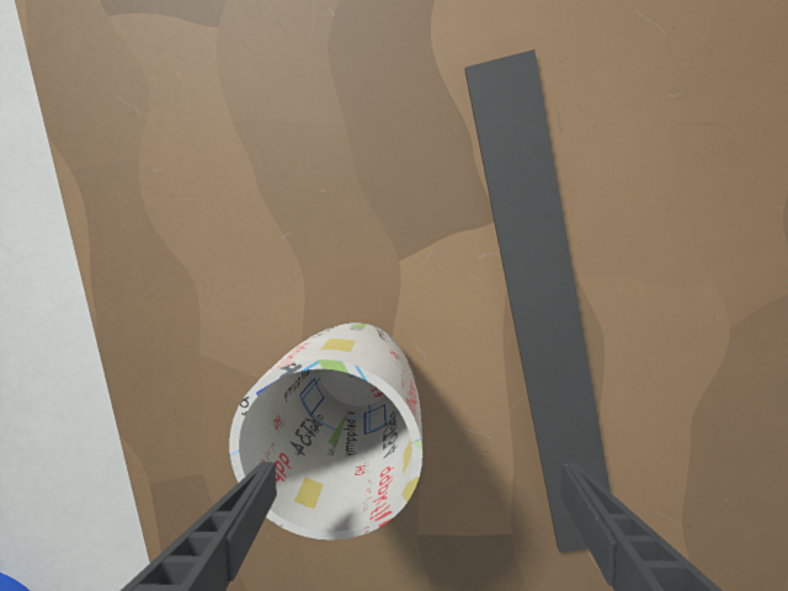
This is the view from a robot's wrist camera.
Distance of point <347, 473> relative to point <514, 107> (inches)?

about 6.8 inches

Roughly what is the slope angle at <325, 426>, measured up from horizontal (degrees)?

about 80 degrees

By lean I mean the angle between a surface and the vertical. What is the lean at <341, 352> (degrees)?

about 1 degree

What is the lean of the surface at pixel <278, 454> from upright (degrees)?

about 3 degrees

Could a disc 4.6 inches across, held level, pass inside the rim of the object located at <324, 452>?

no

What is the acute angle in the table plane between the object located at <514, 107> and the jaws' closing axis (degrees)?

about 78 degrees

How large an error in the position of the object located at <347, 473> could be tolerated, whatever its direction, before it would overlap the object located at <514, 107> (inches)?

about 2.2 inches

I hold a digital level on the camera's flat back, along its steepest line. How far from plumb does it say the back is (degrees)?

about 79 degrees

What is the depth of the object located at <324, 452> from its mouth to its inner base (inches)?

about 3.4 inches

